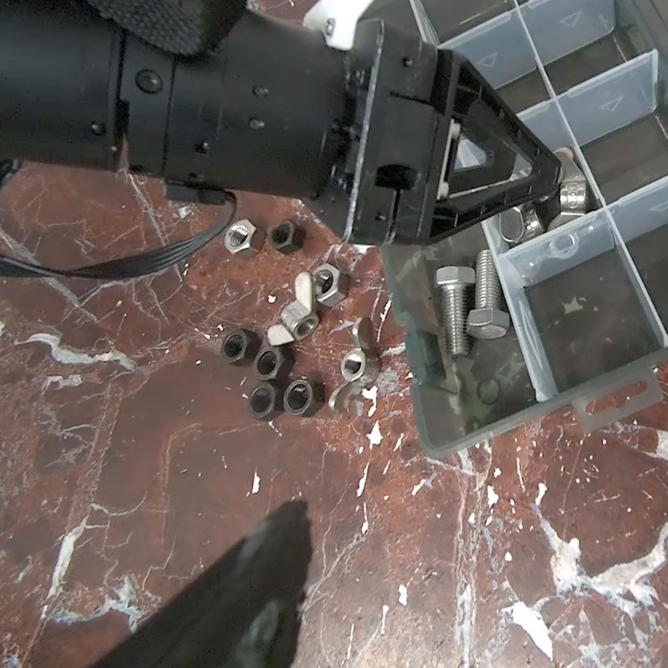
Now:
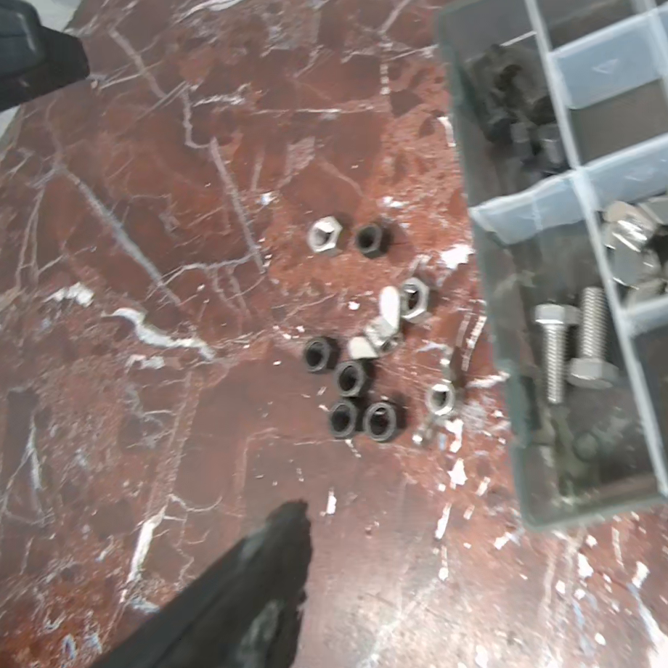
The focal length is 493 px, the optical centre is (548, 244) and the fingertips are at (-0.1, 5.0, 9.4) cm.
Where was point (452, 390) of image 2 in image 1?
[365, 359]
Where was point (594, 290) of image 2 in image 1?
[486, 251]
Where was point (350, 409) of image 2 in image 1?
[269, 391]
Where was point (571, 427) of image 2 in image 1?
[475, 376]
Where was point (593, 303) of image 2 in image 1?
[486, 263]
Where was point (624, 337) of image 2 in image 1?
[509, 283]
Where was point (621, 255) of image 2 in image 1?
[506, 217]
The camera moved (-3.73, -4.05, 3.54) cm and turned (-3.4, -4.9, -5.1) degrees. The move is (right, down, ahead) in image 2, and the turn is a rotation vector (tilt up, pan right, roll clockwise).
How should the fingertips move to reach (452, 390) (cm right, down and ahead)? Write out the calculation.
In image 1: (365, 359)
Lens distortion: small
With the camera's turn undone = (365, 359) rotated by (3.4, 4.9, 5.1) degrees = (406, 312)
Shift in y = 312 - 390 = -78 px
Pixels from centre = 312 - 244 = 68 px
Depth = (focal length * move down - pixels from centre * move ahead) / shift = (493 * (-4.05) - 68 * 3.54) / (-78) = (-1996.65 - 240.72) / (-78) = -2237.37 / (-78) = 28.7 cm
Right of the camera ≈ -5.6 cm
Down from the camera ≈ 8.0 cm
Offset = (right, down, depth) - fingertips = (-5.6, 8.0, 28.7) - (-0.1, 5.0, 9.4) = (-5.5, 3.0, 19.3) cm
Is that point where the fingertips would close? no
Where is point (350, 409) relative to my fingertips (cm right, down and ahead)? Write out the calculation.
In image 1: (269, 391)
Lens distortion: small
With the camera's turn undone = (269, 391) rotated by (3.4, 4.9, 5.1) degrees = (316, 332)
Shift in y = 332 - 409 = -77 px
Pixels from centre = 332 - 244 = 88 px
Depth = (focal length * move down - pixels from centre * move ahead) / shift = (493 * (-4.05) - 88 * 3.54) / (-77) = (-1996.65 - 311.52) / (-77) = -2308.17 / (-77) = 30.0 cm
Right of the camera ≈ -12.0 cm
Down from the camera ≈ 9.4 cm
Offset = (right, down, depth) - fingertips = (-12.0, 9.4, 30.0) - (-0.1, 5.0, 9.4) = (-11.9, 4.4, 20.6) cm
Is that point where the fingertips would close? no
